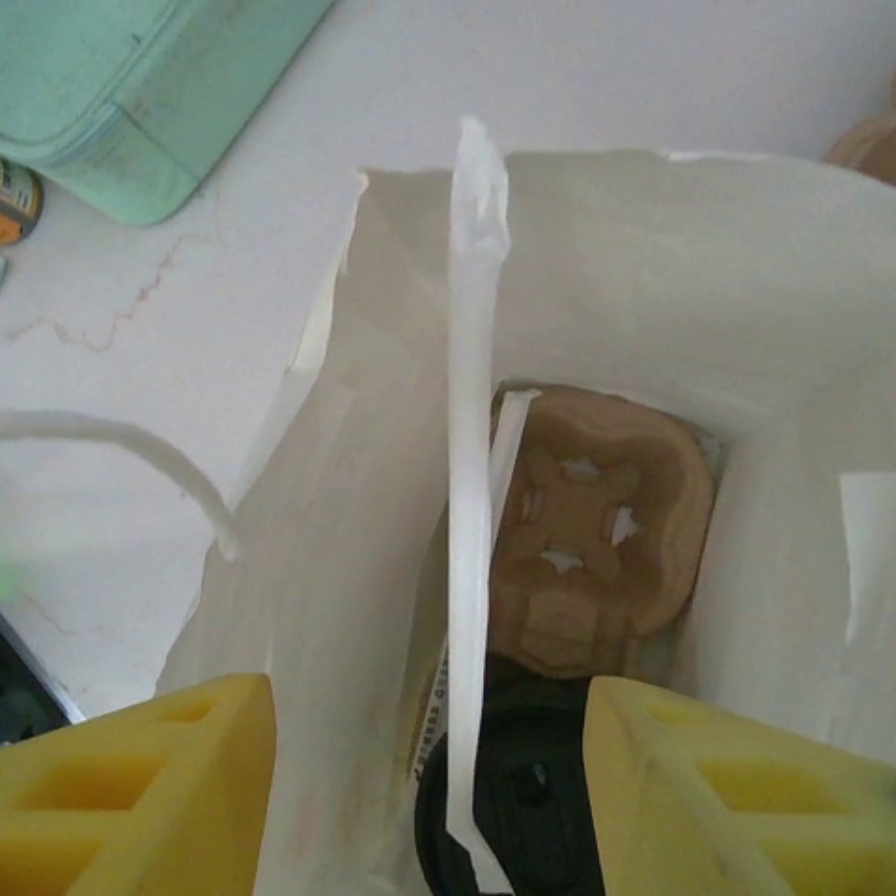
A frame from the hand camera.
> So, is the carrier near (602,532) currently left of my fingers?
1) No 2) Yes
1)
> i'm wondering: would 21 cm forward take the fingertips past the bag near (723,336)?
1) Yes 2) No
1)
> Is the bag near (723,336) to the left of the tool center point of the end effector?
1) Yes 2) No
2)
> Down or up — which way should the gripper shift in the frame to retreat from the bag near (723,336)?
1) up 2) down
2)
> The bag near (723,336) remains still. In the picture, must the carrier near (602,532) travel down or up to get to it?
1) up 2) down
1)
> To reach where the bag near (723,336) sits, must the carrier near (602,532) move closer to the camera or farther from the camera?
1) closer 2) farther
1)
